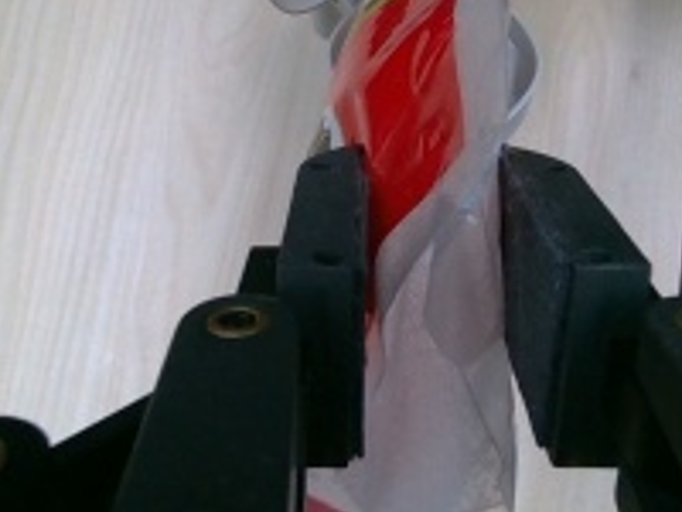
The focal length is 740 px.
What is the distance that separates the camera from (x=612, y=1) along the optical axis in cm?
38.5

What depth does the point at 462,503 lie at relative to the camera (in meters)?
0.11

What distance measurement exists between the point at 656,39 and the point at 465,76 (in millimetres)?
330

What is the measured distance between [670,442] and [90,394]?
1.154ft

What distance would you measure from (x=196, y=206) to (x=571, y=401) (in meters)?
0.32

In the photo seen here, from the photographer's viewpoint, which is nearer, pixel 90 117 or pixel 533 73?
pixel 533 73

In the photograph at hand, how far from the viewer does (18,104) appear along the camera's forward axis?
409mm

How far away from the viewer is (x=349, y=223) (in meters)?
0.09

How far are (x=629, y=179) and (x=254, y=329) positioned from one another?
1.103 feet

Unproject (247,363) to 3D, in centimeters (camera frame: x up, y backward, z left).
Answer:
(-1.0, -7.2, 0.9)

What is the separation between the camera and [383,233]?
4.12 inches

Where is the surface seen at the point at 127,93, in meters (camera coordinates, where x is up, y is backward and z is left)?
(0.088, -0.404, 0.115)

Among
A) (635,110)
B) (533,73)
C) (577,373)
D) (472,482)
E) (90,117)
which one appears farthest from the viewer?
(90,117)

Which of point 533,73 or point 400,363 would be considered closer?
point 400,363

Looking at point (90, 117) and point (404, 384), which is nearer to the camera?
point (404, 384)

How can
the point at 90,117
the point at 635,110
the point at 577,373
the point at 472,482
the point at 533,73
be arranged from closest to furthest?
the point at 577,373
the point at 472,482
the point at 533,73
the point at 635,110
the point at 90,117

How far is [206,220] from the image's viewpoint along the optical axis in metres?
0.39

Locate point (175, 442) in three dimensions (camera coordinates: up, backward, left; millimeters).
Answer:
(-15, -63, 13)

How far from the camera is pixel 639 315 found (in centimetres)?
8.1

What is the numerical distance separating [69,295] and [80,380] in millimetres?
44

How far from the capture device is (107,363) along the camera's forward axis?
15.06 inches

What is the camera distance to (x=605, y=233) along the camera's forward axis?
86mm

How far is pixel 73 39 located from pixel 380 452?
37.2 cm
